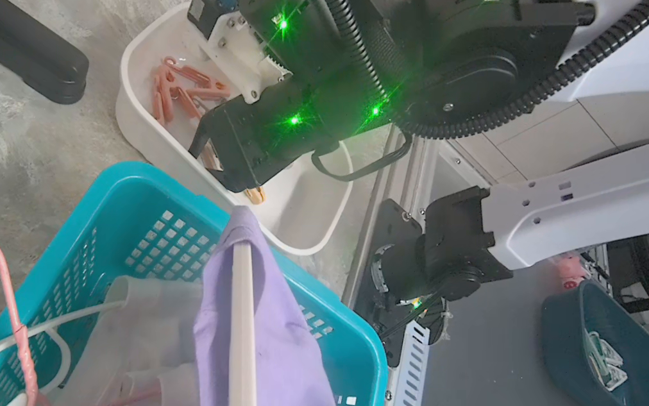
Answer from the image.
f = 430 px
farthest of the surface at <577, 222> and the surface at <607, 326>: the surface at <607, 326>
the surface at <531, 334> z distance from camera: 71 cm
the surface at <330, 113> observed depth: 31 cm
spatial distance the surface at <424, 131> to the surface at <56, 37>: 29 cm
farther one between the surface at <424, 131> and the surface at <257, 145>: the surface at <257, 145>
